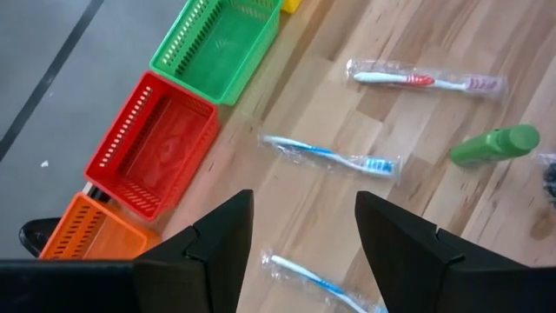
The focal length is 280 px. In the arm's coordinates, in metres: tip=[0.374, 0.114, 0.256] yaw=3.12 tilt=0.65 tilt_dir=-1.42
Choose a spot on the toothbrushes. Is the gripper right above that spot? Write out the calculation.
Toothbrushes: pixel (331, 157)
Going straight down, the gripper lands at: (315, 232)
Gap right in the picture ≈ 0.022 m
Gap up in the picture ≈ 0.086 m
Picture right, in the arm's axes = (cos(yaw), sin(yaw)) = (cos(3.12), sin(3.12)) = (-1.000, 0.022)
Picture up, in the arm's axes = (-sin(yaw), cos(yaw)) = (-0.022, -1.000)
Move = gap right × picture right + gap up × picture up = 0.022 × (-1.000, 0.022) + 0.086 × (-0.022, -1.000) = (-0.024, -0.086) m
Target = tip + move = (0.374, 0.114) + (-0.024, -0.086) = (0.350, 0.028) m
Distance to move = √((-0.024)² + (-0.086)²) = 0.089 m
Lined up (within 0.02 m)? 0.089 ≥ 0.02, so no
